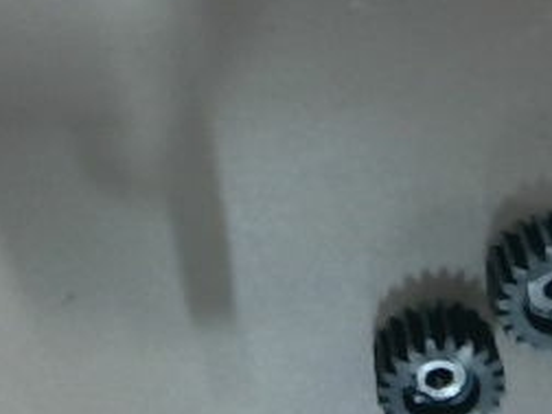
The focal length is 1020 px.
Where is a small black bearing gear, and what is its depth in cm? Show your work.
Location: (437, 355)
Edge pixels: (375, 371), (502, 371)
Size in pixels = 502 - 375 = 127 px
Actual size ≈ 2.1 cm
Distance = focal length × actual size / size in pixels = 1020 × 2.1 / 127 = 16.9 cm
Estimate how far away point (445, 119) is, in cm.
15.8
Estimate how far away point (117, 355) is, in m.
0.172
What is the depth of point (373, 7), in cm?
14.8
